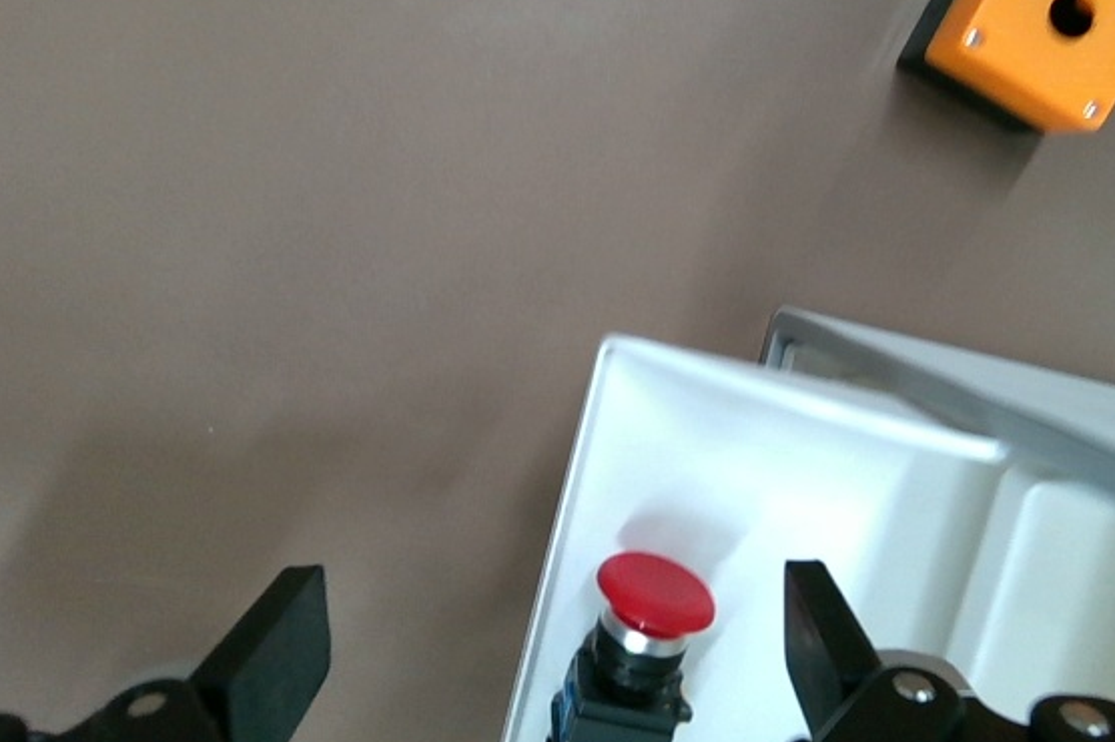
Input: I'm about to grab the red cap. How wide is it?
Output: 3.7 centimeters
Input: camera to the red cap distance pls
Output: 23.7 centimeters
